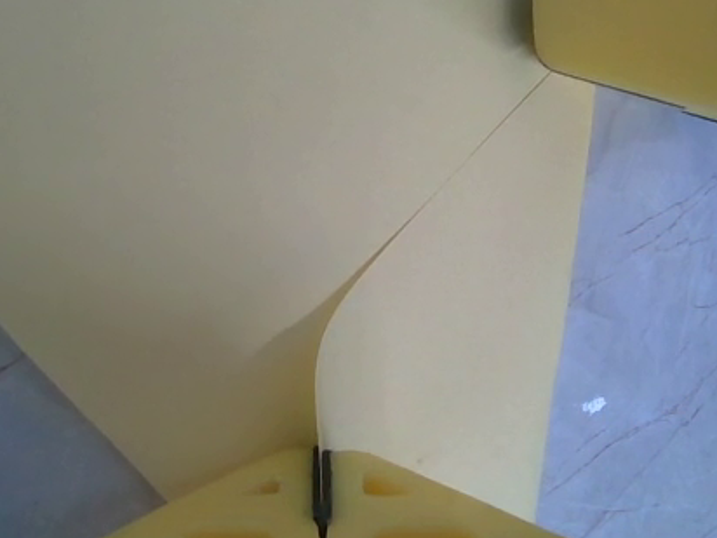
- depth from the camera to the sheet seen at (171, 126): 75 millimetres.
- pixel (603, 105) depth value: 117 millimetres.
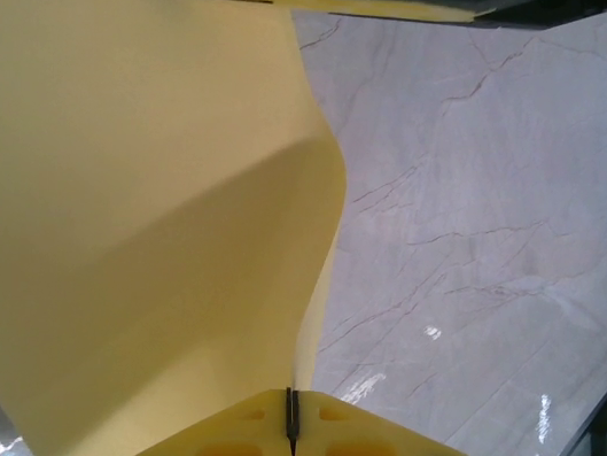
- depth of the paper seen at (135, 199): 102 millimetres.
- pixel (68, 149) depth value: 92 millimetres.
